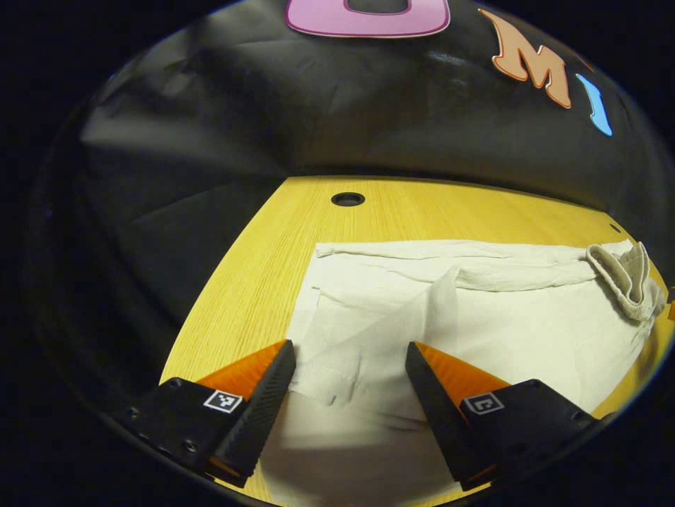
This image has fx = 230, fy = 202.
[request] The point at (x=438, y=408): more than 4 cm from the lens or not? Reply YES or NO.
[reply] YES
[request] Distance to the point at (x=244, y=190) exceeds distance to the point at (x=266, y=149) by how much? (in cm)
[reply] 5.7 cm
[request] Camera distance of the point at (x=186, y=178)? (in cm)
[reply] 36.4 cm
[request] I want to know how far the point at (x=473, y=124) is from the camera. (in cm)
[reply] 29.8 cm
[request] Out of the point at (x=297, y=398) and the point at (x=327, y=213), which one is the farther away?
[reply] the point at (x=327, y=213)
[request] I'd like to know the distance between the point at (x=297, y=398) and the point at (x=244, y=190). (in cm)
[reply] 44.4 cm
